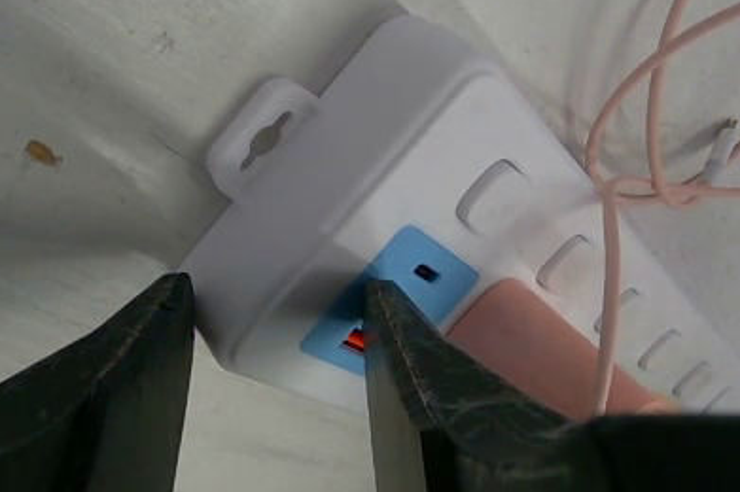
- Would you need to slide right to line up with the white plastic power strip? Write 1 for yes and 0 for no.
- 1
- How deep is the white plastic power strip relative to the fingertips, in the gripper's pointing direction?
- 1.3 centimetres
